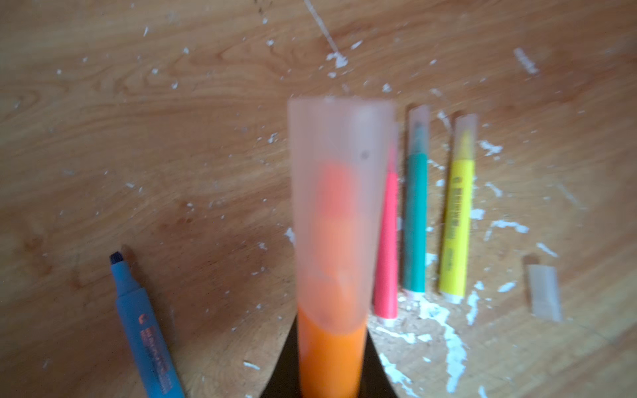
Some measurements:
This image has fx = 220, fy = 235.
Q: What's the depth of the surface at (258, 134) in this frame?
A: roughly 17.0 cm
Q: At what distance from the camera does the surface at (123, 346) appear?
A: roughly 14.2 cm
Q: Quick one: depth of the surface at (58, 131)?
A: roughly 15.5 cm
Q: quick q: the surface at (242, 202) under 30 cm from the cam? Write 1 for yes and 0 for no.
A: 1
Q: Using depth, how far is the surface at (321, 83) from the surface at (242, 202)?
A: roughly 10.7 cm
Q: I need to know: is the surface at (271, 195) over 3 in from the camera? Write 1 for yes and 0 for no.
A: 1
